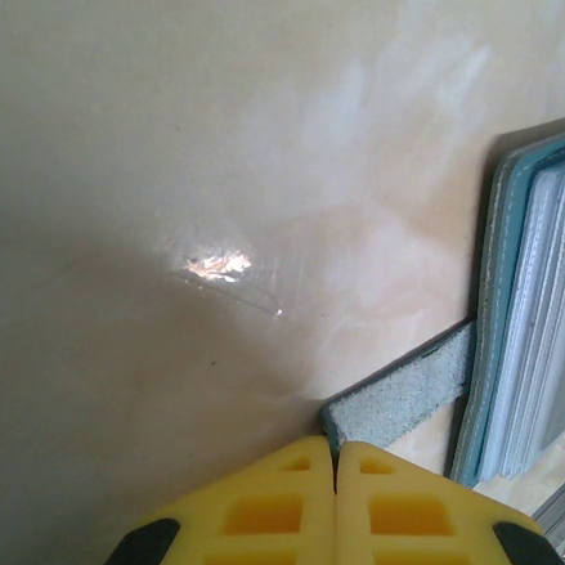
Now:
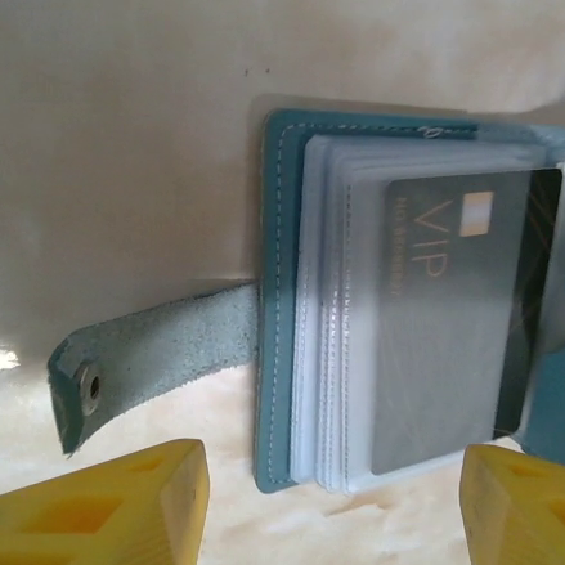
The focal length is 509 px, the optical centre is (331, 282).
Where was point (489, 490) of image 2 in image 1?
on the gripper
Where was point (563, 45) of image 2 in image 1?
out of view
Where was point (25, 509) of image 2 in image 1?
on the gripper
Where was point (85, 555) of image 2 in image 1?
on the gripper
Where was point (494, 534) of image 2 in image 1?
on the gripper
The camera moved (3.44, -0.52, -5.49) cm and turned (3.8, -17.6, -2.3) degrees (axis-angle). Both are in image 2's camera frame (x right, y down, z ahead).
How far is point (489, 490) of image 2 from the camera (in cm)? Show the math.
In image 1: it moves with the camera, so can't triangulate
Depth by eye ~ 7.9 cm
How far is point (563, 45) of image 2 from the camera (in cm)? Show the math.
In image 1: out of view, so can't triangulate
Depth by eye ~ 13.9 cm
